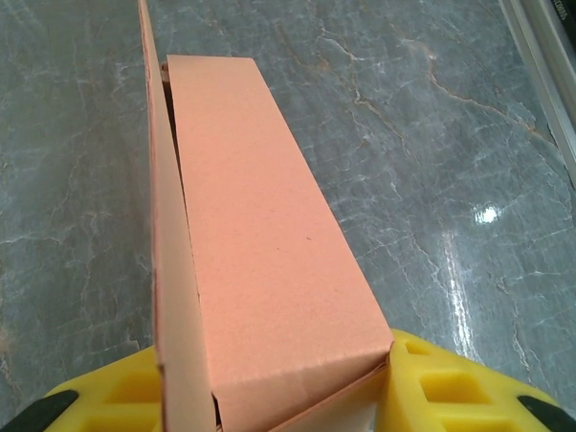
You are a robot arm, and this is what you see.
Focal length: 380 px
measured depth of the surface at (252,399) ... 7 centimetres
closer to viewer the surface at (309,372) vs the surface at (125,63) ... The surface at (309,372)
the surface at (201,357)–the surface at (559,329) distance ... 23 centimetres
